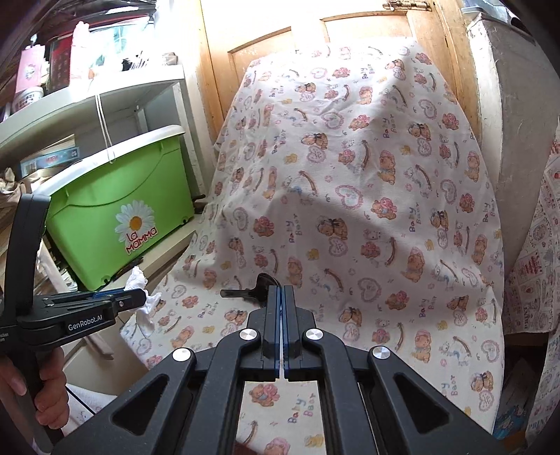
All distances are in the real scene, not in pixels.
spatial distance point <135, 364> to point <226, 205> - 46.9 centimeters
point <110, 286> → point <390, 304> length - 55.5 centimeters
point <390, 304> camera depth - 24.8 centimeters
